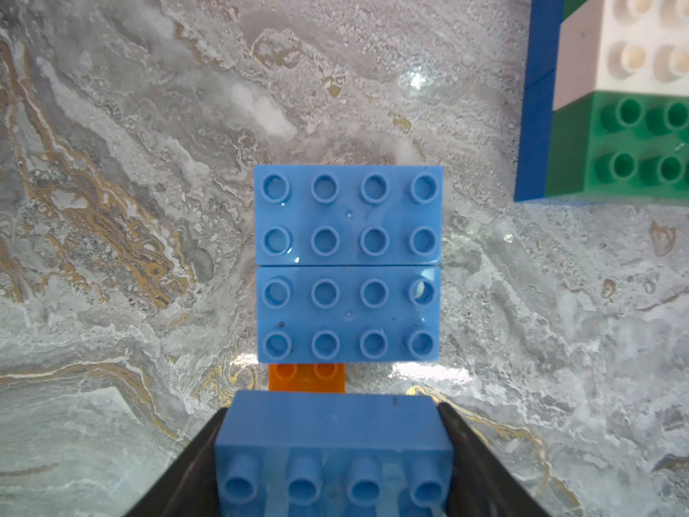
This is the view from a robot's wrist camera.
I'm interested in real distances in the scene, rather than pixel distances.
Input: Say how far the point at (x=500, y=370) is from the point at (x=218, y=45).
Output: 194 mm
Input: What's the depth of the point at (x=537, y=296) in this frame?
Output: 145 mm
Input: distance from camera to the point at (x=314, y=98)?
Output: 130 mm
